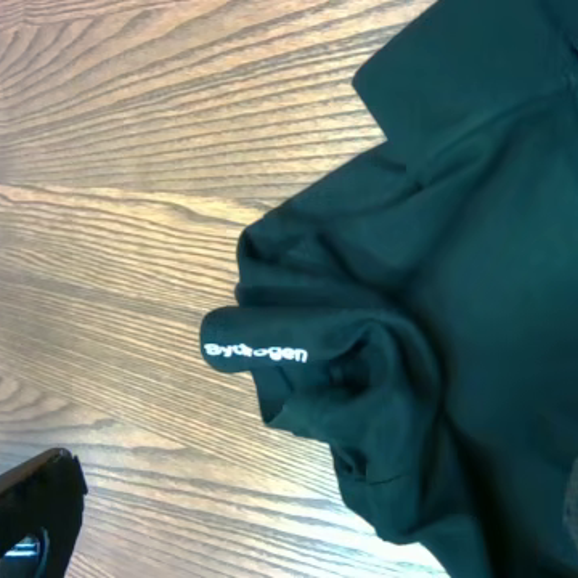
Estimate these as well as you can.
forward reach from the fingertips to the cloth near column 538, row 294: 0.142 m
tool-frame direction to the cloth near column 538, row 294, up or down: Down
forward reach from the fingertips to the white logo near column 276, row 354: 0.143 m
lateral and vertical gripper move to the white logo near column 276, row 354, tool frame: Left 0.024 m; down 0.062 m
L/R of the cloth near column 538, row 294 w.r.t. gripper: Right
